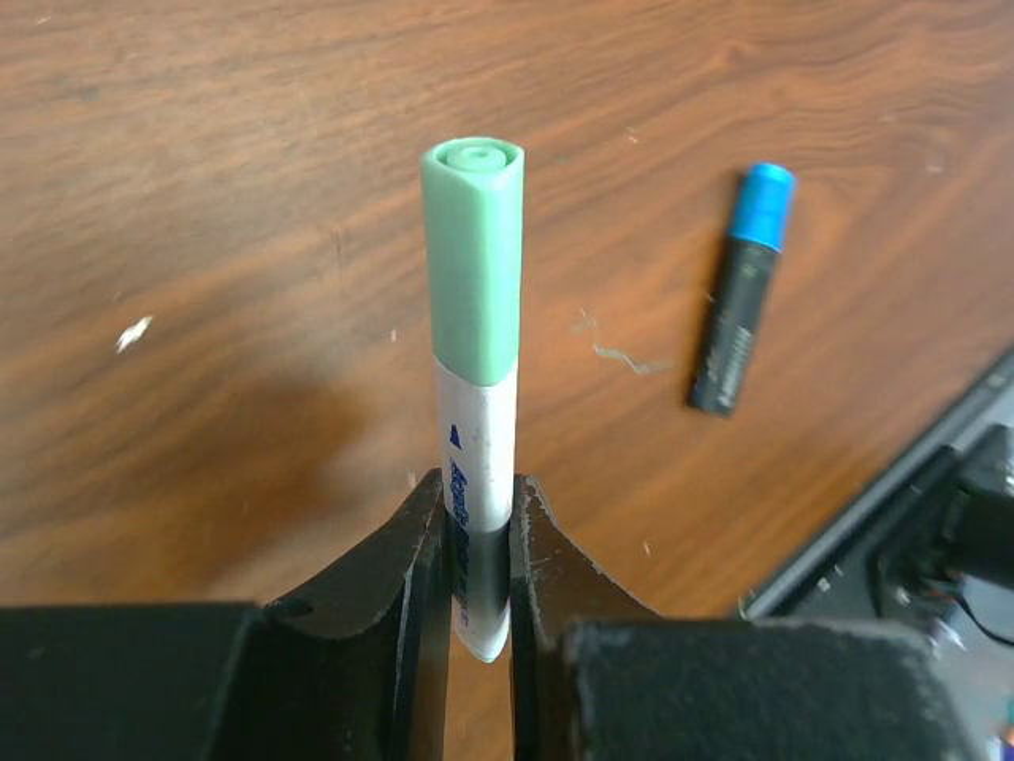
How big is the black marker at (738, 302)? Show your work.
True size ≈ 10.4 cm
Edges: (712, 410), (773, 164)
Size in the image = √((773 − 712)² + (410 − 164)²) = 253 px
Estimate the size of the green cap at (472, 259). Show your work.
True size ≈ 3.3 cm
Edges: (472, 138), (472, 382)
Size in the image = 382 − 138 = 244 px
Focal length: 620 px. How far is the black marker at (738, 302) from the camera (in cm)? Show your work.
Depth = focal length × true size / size in the image = 620 × 10.4 / 253 = 25.5 cm
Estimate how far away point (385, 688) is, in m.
0.059
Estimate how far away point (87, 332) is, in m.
0.142
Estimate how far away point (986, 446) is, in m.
0.468
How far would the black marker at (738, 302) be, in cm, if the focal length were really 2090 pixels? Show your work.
Depth = focal length × true size / size in the image = 2090 × 10.4 / 253 = 85.9 cm
